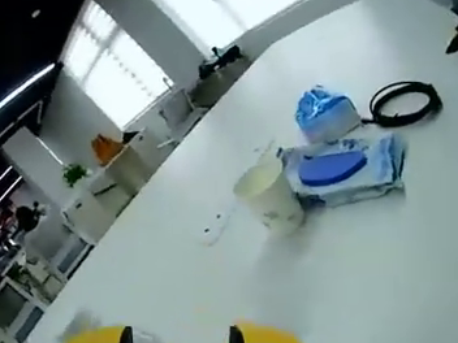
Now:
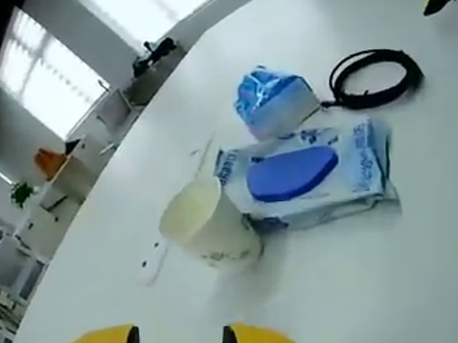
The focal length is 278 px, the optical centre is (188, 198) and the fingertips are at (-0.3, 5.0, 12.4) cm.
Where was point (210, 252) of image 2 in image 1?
[269, 211]
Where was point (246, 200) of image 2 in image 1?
[297, 183]
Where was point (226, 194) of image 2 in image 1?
[285, 174]
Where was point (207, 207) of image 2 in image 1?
[270, 180]
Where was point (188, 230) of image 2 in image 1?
[254, 191]
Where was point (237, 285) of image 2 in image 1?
[282, 243]
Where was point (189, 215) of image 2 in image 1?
[256, 184]
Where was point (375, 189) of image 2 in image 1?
[387, 179]
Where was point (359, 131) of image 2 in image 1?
[384, 142]
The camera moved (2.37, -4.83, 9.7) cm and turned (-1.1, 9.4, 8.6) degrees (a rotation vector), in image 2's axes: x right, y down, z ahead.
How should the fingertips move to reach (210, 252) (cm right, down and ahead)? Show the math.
Same point in image 1: (269, 211)
Lens distortion: small
Without the rotation = (269, 211) rotated by (1.1, -9.4, -8.6) degrees = (222, 197)
Disparity in y = 197 - 252 = -55 px
Pixels from centre = 197 - 198 = -1 px
Depth = (focal length × move down - pixels from centre × move ahead) / disparity = (278 × (-4.83) - (-1) × 9.7) / (-55) = (-1342.74 - (-9.7)) / (-55) = -1333.04 / (-55) = 24.2 cm
Right of the camera = (x - centre x) × depth / focal length = (210 - 188) × 24.2 / 278 = 1.9 cm
Down from the camera = (y - centre y) × depth / focal length = (252 - 198) × 24.2 / 278 = 4.7 cm
From the fingertips = (right, down, depth) - fingertips = (1.9, 4.7, 24.2) - (-0.3, 5.0, 12.4) = (2.2, -0.3, 11.8) cm
Between the fingers? no
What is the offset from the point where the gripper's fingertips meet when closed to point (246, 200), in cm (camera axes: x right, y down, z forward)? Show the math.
Same point in image 1: (297, 183)
Lens distortion: small
Without the rotation = (297, 183) rotated by (1.1, -9.4, -8.6) degrees = (244, 166)
Disparity in y = 166 - 200 = -34 px
Pixels from centre = 166 - 198 = -32 px
Depth = (focal length × move down - pixels from centre × move ahead) / disparity = (278 × (-4.83) - (-32) × 9.7) / (-34) = (-1342.74 - (-310.4)) / (-34) = -1032.34 / (-34) = 30.4 cm
Right of the camera = (x - centre x) × depth / focal length = (246 - 188) × 30.4 / 278 = 6.3 cm
Down from the camera = (y - centre y) × depth / focal length = (200 - 198) × 30.4 / 278 = 0.2 cm
From the fingertips = (right, down, depth) - fingertips = (6.3, 0.2, 30.4) - (-0.3, 5.0, 12.4) = (6.6, -4.8, 18.0) cm
Between the fingers? no
